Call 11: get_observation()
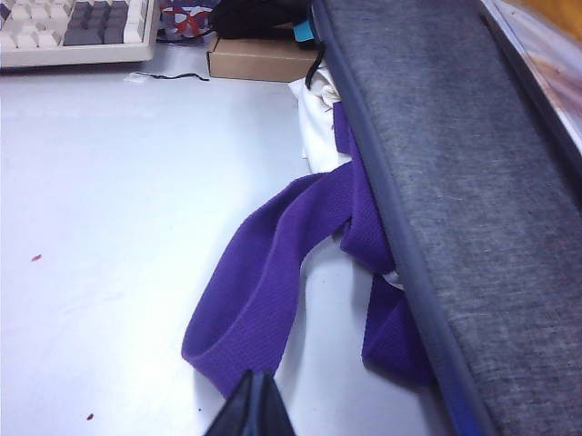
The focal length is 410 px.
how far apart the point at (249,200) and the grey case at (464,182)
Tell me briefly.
About 16.2 cm, straight-line.
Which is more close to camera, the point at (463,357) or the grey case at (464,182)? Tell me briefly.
The point at (463,357), it seems.
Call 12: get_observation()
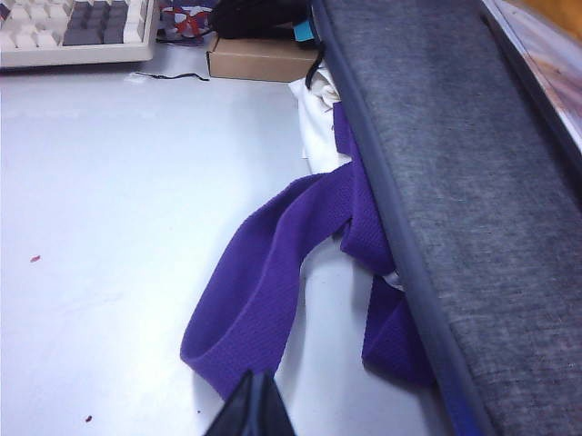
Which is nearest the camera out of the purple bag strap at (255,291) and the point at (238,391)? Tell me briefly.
Going with the point at (238,391).
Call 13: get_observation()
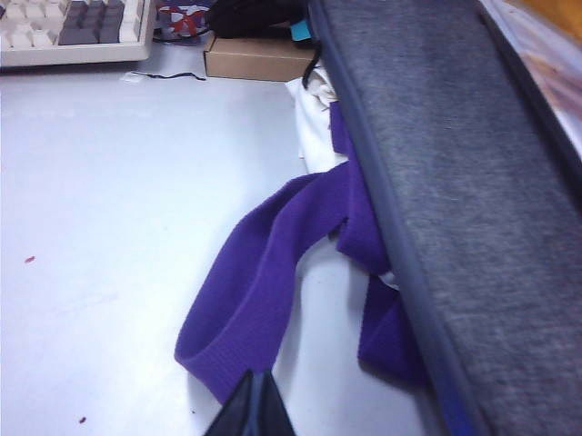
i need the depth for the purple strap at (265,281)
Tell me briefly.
The camera is 21.2 cm from the purple strap at (265,281).
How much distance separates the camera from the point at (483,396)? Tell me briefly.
Around 12.9 cm.
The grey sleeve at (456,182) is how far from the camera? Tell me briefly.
I'd estimate 20.7 cm.
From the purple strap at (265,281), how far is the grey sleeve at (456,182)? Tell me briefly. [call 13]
10.9 cm or so.
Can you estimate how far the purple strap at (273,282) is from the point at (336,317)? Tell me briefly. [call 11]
Approximately 5.5 cm.
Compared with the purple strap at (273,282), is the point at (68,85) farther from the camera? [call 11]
yes
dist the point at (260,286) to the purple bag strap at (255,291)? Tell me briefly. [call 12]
Close to 0.3 cm.
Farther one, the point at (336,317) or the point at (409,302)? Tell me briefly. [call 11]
The point at (336,317).
